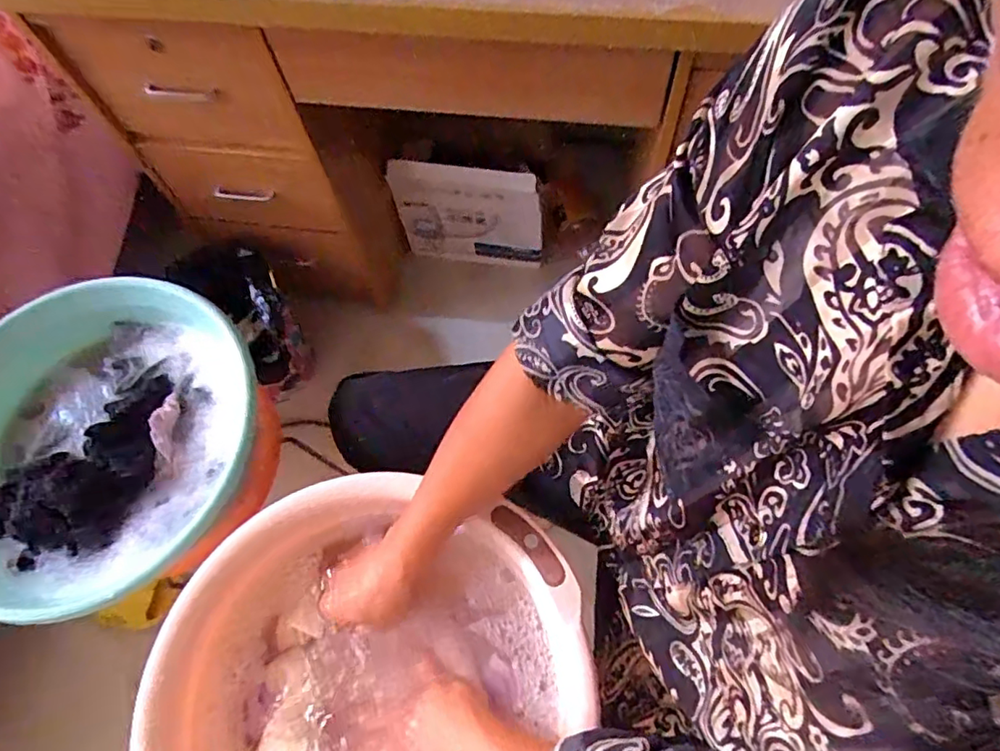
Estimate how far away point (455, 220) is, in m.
1.19
